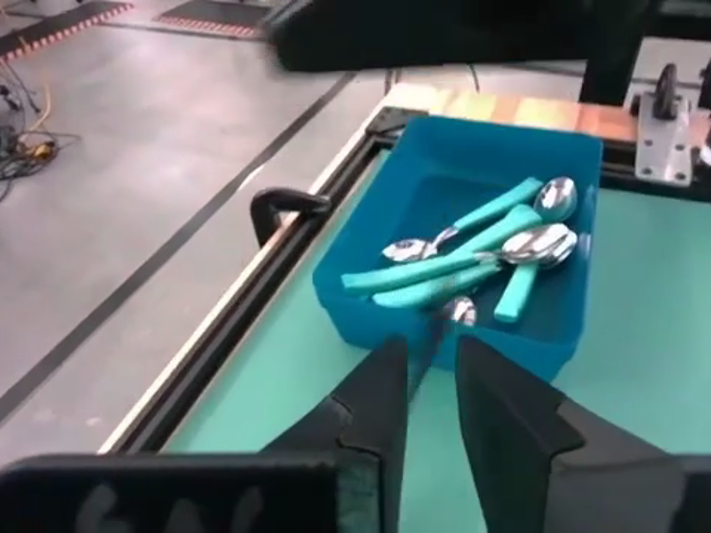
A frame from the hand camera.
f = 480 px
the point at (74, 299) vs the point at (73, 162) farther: The point at (73, 162).
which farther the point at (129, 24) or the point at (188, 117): The point at (129, 24).
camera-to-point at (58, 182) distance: 2.25 m.
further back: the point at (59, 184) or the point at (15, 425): The point at (59, 184).
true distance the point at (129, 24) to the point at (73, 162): 1.79 m.
